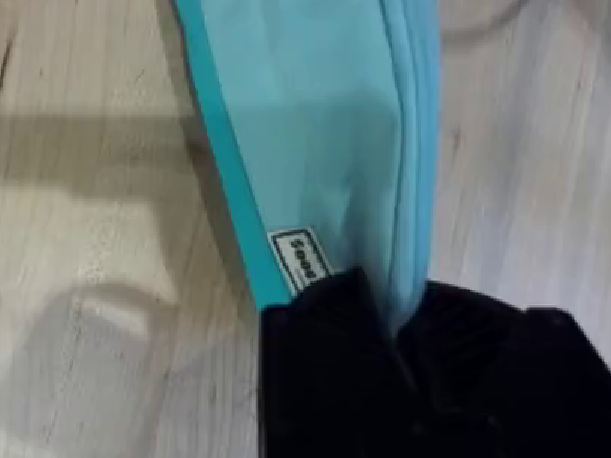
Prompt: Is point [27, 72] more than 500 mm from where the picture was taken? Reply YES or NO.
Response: NO

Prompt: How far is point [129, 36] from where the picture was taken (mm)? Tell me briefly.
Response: I'd say 233 mm.

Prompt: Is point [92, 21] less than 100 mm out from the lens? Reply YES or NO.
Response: NO

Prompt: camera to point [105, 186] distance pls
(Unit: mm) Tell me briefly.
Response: Close to 231 mm.

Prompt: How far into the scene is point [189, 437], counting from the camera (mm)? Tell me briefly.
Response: Maybe 244 mm.

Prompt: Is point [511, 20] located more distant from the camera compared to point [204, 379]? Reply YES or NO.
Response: YES

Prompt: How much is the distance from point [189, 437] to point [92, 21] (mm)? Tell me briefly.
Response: Best guess: 189 mm.

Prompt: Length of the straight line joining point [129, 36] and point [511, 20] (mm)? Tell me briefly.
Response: 191 mm

